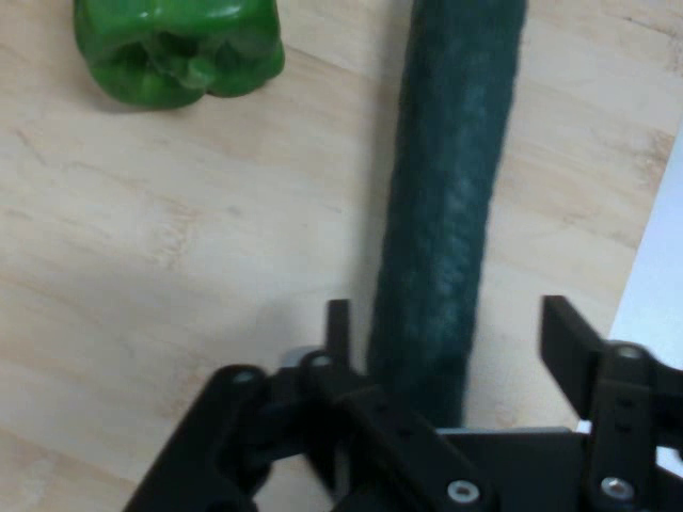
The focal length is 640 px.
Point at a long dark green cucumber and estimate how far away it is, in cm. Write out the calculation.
Position in the image: (463, 43)
Endpoints: (390, 199), (487, 214)
Size in pixels = √((487 − 390)² + (214 − 199)²) = 98 px
Physical size ≈ 3.1 cm
Distance from the camera = focal length × physical size / size in pixels = 640 × 3.1 / 98 = 20.2 cm
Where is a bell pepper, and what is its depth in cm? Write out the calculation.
Position in the image: (157, 53)
Endpoints: (81, 54), (283, 54)
Size in pixels = 283 − 81 = 202 px
Physical size ≈ 6.6 cm
Distance from the camera = focal length × physical size / size in pixels = 640 × 6.6 / 202 = 20.9 cm
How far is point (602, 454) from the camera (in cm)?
10.1
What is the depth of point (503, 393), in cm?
23.9
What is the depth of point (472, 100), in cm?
19.8
